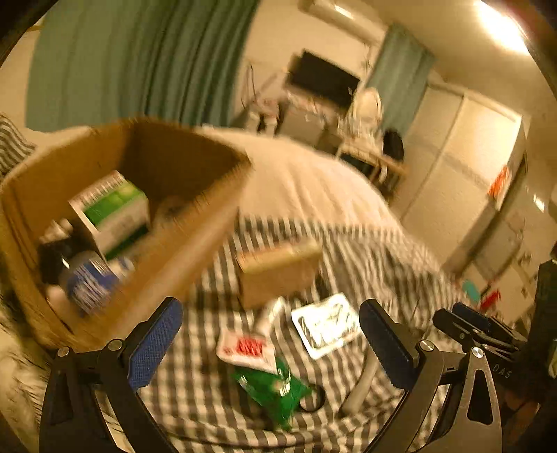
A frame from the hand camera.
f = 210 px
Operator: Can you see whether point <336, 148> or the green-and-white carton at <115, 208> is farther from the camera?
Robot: It's point <336, 148>.
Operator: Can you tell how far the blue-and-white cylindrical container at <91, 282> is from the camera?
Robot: The camera is 14 centimeters from the blue-and-white cylindrical container at <91, 282>.
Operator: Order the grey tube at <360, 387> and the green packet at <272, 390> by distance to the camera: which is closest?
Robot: The green packet is in front.
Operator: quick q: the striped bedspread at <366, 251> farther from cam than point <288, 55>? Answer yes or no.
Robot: no
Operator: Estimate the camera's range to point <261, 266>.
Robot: Around 23 centimeters.
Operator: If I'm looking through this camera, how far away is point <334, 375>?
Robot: It's about 22 centimeters away.
